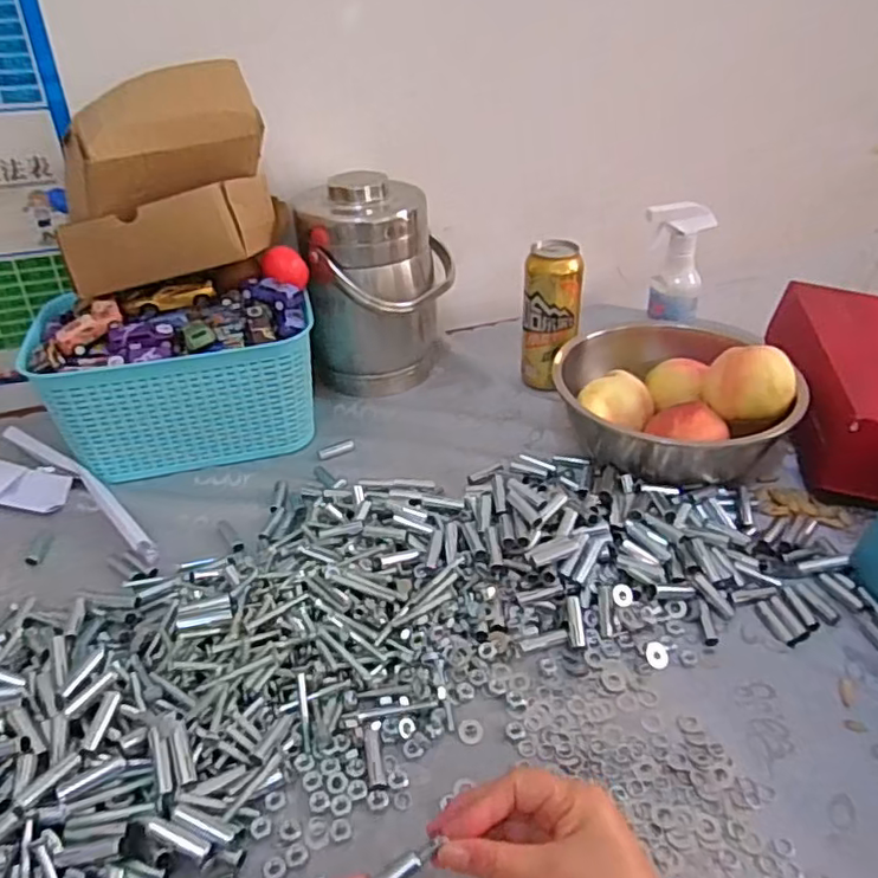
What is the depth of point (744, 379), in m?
0.652
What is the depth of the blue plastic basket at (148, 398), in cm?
76.2
